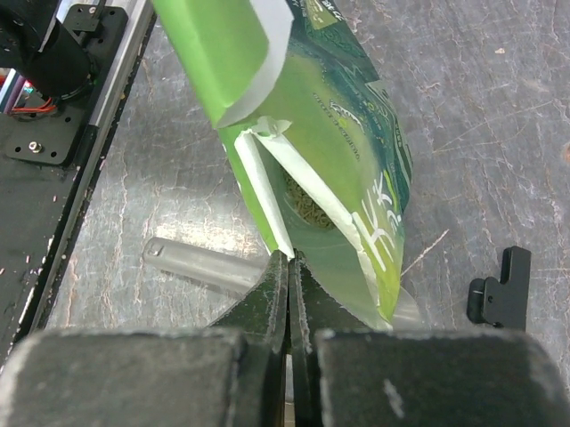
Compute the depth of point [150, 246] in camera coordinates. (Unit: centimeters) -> Point [150, 246] sits about 34.6 cm away.
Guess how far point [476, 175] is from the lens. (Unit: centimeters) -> About 34.2 cm.
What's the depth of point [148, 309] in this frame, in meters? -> Somewhere near 0.335 m.
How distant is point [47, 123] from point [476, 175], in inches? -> 16.6 in or so.
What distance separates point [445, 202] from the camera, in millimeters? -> I'd say 337 mm.
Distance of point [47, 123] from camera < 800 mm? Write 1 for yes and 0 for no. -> 1
